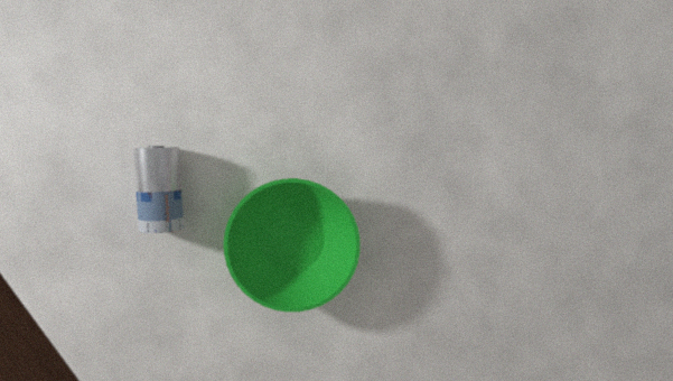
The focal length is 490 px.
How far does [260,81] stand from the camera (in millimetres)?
366

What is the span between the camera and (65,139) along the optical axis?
0.355 meters

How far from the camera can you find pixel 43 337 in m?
0.883

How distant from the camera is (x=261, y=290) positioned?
0.359m

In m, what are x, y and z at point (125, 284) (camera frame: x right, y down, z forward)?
(-0.168, 0.075, 0.370)

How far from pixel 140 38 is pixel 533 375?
0.408 m

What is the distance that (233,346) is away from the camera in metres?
0.384

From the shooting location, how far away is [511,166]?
391 millimetres

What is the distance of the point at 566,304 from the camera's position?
407mm

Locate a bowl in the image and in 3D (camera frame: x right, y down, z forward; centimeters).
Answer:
(291, 244), at (-3.6, 4.2, 37.6)

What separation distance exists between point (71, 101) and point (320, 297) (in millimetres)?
239

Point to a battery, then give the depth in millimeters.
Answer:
(158, 188), 334 millimeters

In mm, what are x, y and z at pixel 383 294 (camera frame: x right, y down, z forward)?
(37, 83, 392)

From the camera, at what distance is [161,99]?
0.359 m

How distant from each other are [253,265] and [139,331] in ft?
0.366
